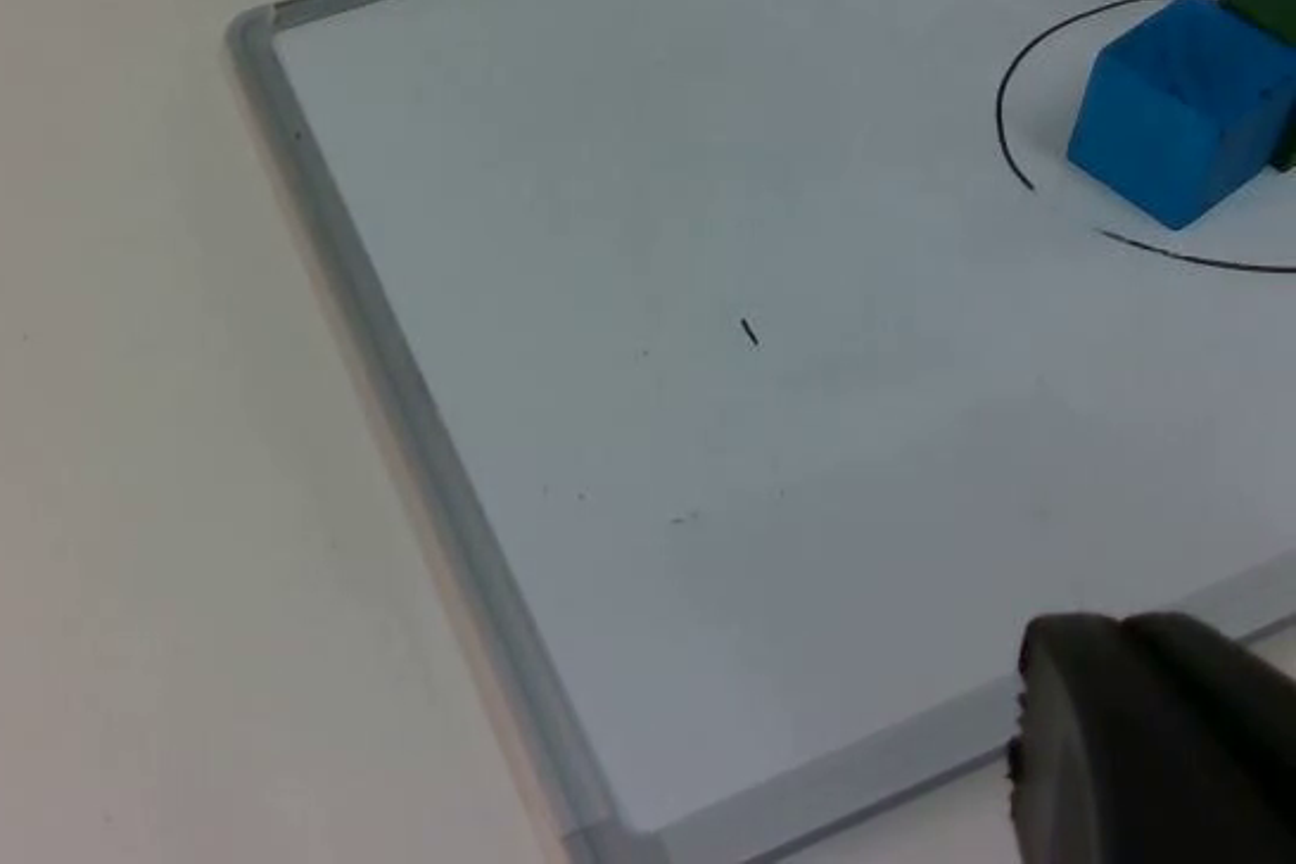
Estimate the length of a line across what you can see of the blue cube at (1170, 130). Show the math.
Real size: about 7.0 cm
Edges: (1128, 200), (1239, 18)
Apparent size = sqrt((1239 - 1128)^2 + (200 - 18)^2) = 213 px
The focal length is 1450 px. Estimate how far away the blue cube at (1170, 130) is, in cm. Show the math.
Distance = focal length * real size / apparent size = 1450 * 7.0 / 213 = 47.7 cm
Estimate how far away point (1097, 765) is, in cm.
9.5
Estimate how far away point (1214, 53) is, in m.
0.491
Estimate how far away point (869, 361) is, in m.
0.480
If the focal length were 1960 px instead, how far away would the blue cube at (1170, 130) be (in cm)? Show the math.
Distance = focal length * real size / apparent size = 1960 * 7.0 / 213 = 64.4 cm
